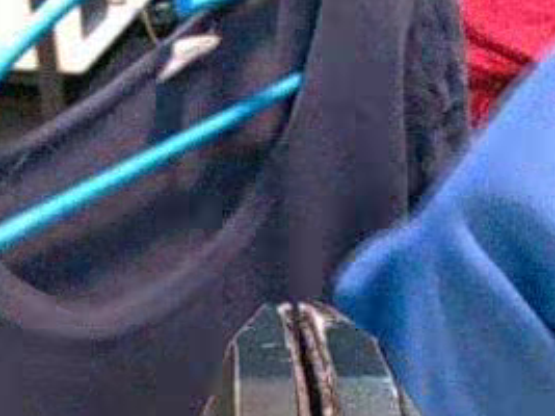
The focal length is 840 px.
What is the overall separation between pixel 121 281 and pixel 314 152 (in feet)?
0.30

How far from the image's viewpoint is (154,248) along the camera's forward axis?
0.30 metres

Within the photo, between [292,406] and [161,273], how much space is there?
0.727 ft

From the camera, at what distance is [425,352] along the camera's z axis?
229mm

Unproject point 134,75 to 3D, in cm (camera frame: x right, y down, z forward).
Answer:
(-5.0, -4.6, 29.2)

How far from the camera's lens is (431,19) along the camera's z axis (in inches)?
14.17

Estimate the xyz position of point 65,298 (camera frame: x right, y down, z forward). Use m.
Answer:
(-0.072, 0.030, 0.279)

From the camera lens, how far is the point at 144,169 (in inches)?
11.13

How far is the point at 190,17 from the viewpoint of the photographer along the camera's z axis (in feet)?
0.97

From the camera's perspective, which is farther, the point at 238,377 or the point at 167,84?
the point at 167,84

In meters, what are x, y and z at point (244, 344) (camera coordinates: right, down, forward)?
(-0.004, 0.015, 0.094)

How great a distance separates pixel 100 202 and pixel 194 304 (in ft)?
0.17

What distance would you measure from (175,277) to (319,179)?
0.07 m

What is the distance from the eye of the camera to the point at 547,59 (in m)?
0.23

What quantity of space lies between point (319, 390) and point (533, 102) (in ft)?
0.53

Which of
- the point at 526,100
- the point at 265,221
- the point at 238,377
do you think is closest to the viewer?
the point at 238,377

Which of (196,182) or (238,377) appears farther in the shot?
(196,182)

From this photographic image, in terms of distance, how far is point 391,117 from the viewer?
0.34 m

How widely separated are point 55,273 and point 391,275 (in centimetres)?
11.8

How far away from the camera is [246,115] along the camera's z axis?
12.30 inches

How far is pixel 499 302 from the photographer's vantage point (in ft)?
0.75

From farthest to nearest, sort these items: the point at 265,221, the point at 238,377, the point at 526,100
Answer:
the point at 265,221 → the point at 526,100 → the point at 238,377

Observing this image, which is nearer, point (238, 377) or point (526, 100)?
point (238, 377)
